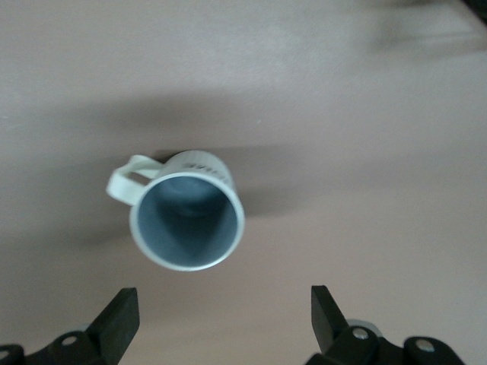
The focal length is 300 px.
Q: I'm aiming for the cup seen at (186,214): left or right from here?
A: Left, no doubt.
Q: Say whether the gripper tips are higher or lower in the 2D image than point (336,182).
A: The gripper tips are lower in the 2D image.
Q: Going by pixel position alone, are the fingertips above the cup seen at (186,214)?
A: No.
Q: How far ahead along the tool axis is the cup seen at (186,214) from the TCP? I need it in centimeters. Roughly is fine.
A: 15 cm ahead.
